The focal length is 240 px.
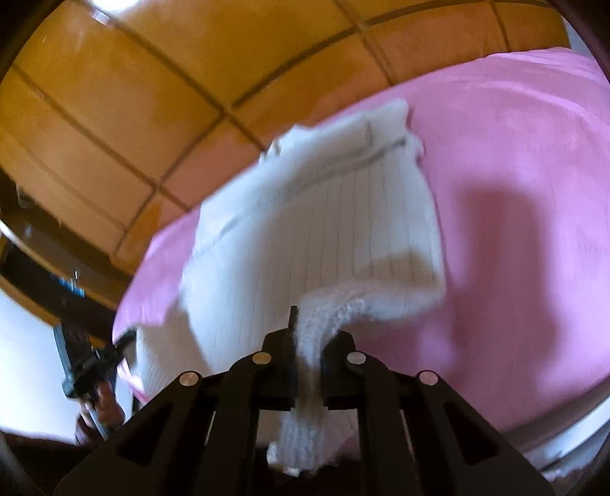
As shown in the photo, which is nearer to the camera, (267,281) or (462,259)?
(462,259)

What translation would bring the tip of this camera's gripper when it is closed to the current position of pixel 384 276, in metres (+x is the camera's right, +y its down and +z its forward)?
(0.059, -0.020, 0.041)

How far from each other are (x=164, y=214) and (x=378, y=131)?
0.809 metres

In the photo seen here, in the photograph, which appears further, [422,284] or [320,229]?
[320,229]

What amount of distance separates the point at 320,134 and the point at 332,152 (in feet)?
0.269

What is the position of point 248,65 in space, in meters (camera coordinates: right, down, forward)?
(-0.123, -0.417, 0.383)

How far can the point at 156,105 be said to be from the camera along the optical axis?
425 millimetres

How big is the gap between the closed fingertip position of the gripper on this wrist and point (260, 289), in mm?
141

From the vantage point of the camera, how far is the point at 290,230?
272 mm

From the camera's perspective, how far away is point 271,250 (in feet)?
0.918

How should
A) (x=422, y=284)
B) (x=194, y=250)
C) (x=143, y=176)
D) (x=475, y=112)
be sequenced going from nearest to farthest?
(x=422, y=284)
(x=475, y=112)
(x=194, y=250)
(x=143, y=176)

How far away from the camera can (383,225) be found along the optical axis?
7.66 inches

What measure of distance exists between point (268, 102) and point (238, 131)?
0.379 feet

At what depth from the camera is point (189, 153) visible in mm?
573

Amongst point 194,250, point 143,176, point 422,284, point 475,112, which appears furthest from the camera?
point 143,176

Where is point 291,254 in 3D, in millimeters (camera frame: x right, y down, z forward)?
(-13, -1, 252)

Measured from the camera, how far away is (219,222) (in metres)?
0.413

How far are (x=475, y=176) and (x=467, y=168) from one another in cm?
1.6

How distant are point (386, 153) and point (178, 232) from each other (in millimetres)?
649

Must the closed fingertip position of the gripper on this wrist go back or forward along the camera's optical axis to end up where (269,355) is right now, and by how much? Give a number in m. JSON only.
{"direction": "back", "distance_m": 0.049}

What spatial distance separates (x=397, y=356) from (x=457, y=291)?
0.218 feet

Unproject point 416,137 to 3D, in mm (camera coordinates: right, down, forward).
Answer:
(126, -133, 221)

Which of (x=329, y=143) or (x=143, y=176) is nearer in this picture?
(x=329, y=143)

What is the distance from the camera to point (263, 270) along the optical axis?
0.273 m

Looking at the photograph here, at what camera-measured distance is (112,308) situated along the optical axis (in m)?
1.498

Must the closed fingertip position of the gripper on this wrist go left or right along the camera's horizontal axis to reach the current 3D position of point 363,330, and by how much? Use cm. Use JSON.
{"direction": "right", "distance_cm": 4.3}

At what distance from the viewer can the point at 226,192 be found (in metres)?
0.448
